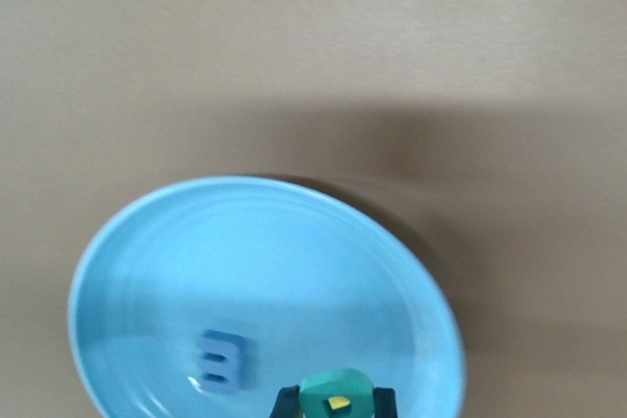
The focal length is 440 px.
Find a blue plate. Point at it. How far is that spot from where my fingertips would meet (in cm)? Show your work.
Where the fingertips would meet: at (336, 413), depth ~ 16.4 cm
Blue plate: at (266, 262), depth ~ 21.7 cm
Ahead = object depth - fingertip depth = 21.7 - 16.4 = 5.3 cm
Right of the fingertips ~ -3.8 cm
Down from the fingertips ~ -5.5 cm
Distance = sqrt(ahead**2 + right**2 + down**2) = sqrt(5.3**2 + (-3.8)**2 + (-5.5)**2) = 8.5 cm
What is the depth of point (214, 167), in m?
0.207
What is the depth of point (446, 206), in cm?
20.3
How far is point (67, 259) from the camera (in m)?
0.233
